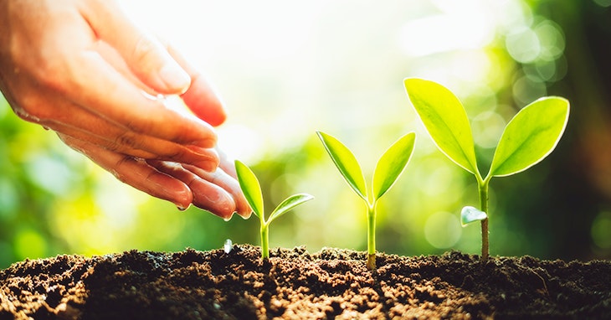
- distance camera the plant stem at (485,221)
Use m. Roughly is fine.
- 0.39m
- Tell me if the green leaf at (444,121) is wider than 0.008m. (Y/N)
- Y
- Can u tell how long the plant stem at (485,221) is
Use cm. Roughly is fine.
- 4cm
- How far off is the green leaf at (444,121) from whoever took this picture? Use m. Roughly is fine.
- 0.38m
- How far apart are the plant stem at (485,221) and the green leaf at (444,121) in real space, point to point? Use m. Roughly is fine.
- 0.05m
